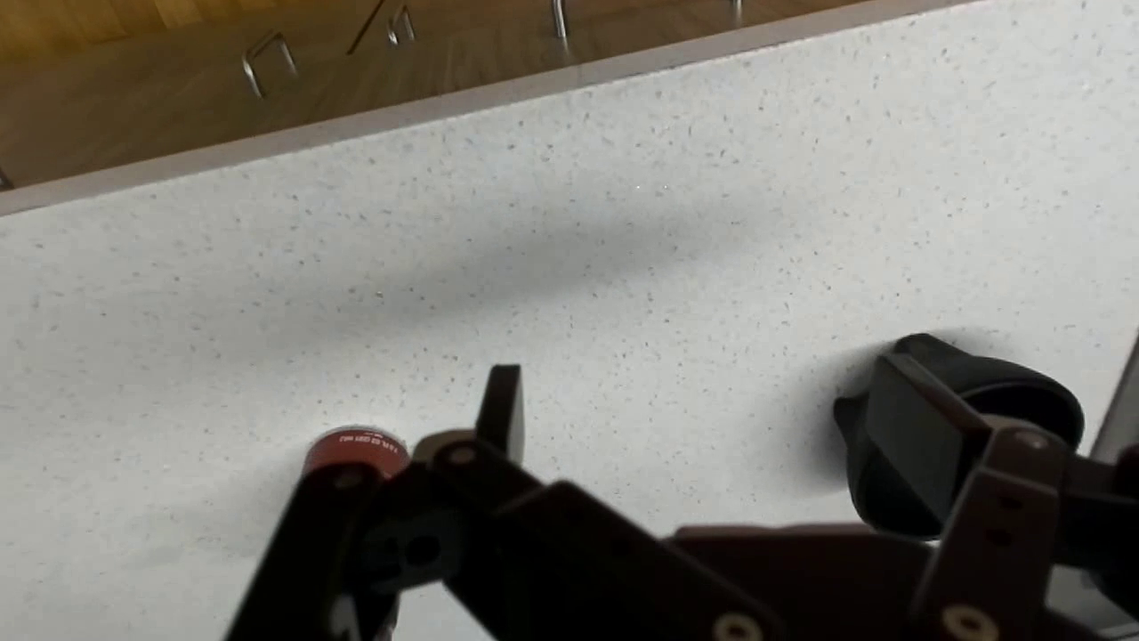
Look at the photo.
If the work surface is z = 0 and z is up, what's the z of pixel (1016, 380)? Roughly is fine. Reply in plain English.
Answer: Relative to the work surface, the height of pixel (1016, 380) is 2 in.
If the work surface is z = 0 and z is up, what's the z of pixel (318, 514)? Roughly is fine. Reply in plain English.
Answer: Measured up from the work surface, pixel (318, 514) is at 8 in.
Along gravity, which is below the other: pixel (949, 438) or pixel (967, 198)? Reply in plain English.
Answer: Of pixel (949, 438) and pixel (967, 198), pixel (967, 198) is lower.
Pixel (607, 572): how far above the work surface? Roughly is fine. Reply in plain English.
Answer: Relative to the work surface, the height of pixel (607, 572) is 9 in.
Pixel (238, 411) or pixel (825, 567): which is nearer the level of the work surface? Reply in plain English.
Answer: The one that's lower is pixel (238, 411).
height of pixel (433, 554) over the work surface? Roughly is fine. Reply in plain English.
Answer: Relative to the work surface, the height of pixel (433, 554) is 8 in.
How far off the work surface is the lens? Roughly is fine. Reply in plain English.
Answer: The lens's height over the work surface is 11 in.
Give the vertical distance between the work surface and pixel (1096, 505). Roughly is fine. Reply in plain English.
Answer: Pixel (1096, 505) is 8 in above the work surface.
